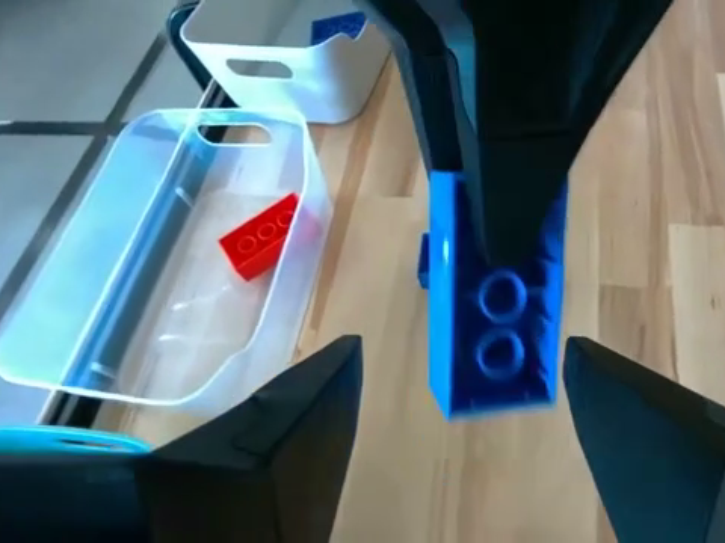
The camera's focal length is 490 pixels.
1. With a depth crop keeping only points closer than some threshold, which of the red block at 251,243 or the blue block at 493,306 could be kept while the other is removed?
the blue block
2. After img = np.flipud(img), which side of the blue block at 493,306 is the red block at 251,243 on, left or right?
left
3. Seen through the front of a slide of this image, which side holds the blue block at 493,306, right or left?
right
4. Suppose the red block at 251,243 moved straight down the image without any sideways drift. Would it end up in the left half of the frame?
yes
